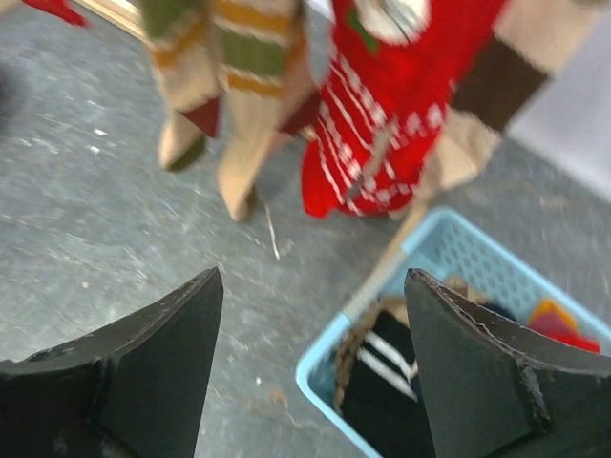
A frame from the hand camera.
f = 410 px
### So how far is pixel <454, 258> from pixel <594, 297> in cm? Number only.
18.1

### Based on this photo, what's the distance between pixel <583, 209> and pixel <114, 106> in cm? Number only.
58.3

### how far pixel <543, 322> from pixel <158, 226>
Report lengths in cm. Number only.
38.5

### How far does the camera sit from pixel <114, 106> in cm? Number only.
49.5

### pixel <583, 209> further from lens than pixel <454, 258>
True or false?
true

### For this image, determine the depth of pixel <543, 322>. Report lengths in cm. Number only.
36.4

### Depth to pixel <594, 297>, please. Report lengths in cm. Number only.
44.4

